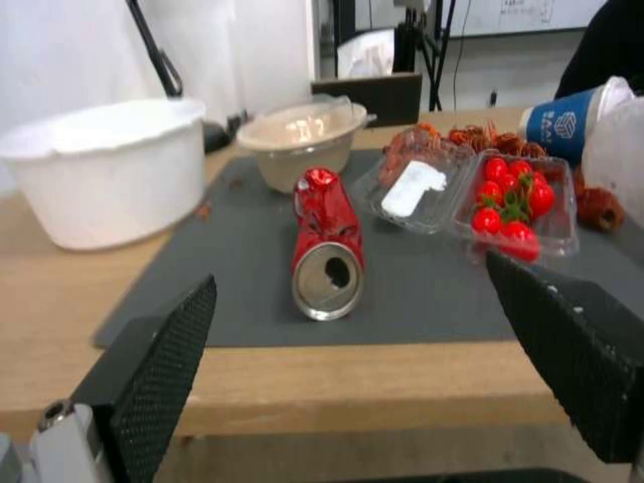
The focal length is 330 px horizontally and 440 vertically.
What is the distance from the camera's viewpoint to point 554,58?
8.494 feet

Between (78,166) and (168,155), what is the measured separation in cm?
8.3

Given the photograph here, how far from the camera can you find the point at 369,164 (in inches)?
20.81

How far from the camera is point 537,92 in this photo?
8.833ft

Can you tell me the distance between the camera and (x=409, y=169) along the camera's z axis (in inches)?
16.70

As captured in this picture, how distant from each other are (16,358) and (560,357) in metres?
0.346

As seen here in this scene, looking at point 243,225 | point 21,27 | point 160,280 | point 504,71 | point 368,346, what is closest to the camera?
point 368,346

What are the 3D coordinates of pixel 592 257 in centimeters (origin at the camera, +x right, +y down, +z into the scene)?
(25.0, 1.0, 30.1)

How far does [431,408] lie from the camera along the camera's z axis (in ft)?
0.670

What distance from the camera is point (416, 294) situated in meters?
0.277

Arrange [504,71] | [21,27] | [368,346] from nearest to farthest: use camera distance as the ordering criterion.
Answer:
[368,346] < [21,27] < [504,71]

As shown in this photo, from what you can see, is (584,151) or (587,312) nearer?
(587,312)

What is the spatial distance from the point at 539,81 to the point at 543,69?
70 millimetres

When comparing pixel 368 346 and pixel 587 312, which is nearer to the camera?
pixel 587 312

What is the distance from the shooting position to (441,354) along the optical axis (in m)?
0.227

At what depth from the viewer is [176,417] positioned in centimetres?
9.2

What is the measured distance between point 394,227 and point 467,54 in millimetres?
2693

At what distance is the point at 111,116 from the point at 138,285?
11.51 inches

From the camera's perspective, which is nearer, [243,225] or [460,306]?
[460,306]

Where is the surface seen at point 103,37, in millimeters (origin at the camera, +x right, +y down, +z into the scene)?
(-488, -346, 729)

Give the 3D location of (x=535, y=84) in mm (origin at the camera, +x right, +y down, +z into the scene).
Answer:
(1756, -976, 2668)

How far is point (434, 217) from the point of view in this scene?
33.5 cm
